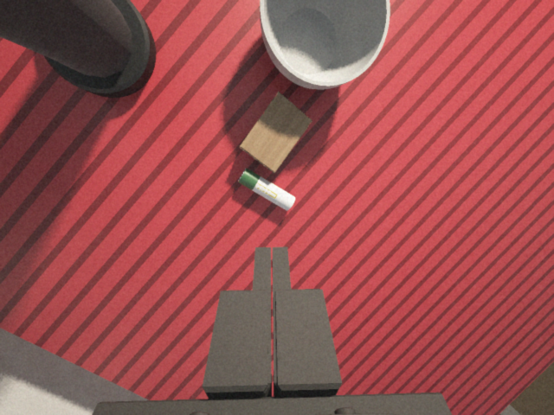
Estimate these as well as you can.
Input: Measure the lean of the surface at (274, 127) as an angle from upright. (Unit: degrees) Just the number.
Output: 90
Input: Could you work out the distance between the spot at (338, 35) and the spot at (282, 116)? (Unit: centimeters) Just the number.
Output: 10.8
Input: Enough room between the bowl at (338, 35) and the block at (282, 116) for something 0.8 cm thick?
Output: Yep.
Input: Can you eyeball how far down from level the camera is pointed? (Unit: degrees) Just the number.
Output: 75
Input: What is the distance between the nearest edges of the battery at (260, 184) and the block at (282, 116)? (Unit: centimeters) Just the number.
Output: 1.1
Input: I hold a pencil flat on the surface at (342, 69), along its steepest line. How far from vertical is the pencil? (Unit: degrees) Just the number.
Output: 31
